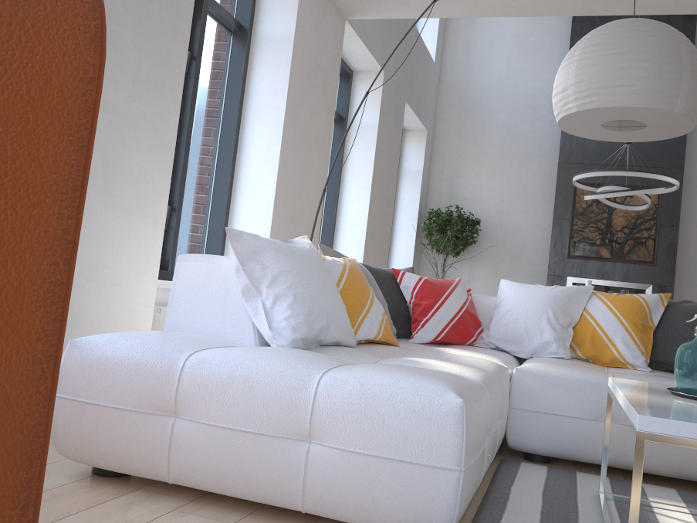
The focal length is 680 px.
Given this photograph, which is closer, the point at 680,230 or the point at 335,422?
the point at 335,422

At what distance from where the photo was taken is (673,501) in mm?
2522

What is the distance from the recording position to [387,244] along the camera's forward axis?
25.9ft

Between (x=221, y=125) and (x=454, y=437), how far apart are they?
376 cm

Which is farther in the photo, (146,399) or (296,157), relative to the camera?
(296,157)

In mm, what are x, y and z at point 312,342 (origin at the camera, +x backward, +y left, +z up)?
(-2497, 132, -295)

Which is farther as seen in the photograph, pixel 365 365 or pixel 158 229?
pixel 158 229

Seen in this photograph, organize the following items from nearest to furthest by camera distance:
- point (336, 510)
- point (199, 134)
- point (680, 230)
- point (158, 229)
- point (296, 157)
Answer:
point (336, 510), point (158, 229), point (199, 134), point (296, 157), point (680, 230)

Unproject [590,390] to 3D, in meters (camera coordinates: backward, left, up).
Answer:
(-2.88, -1.02, -0.54)

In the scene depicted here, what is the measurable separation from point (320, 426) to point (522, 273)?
25.5 feet

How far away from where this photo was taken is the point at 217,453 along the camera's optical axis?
1.90 metres

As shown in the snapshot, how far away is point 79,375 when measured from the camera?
80.6 inches

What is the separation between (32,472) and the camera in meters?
0.36

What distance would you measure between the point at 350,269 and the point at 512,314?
1.13 metres

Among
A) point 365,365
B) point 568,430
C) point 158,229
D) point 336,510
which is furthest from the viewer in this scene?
point 158,229

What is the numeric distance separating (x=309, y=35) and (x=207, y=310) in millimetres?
3254

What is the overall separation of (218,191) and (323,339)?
268 cm

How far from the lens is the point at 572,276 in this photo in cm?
870

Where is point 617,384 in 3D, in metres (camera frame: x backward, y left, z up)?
(-2.21, -0.87, -0.40)

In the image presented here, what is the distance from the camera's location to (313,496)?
5.94 feet

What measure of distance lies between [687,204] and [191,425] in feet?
27.3

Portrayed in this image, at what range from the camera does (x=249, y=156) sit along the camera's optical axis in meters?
4.94

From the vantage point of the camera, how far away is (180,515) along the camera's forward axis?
183cm
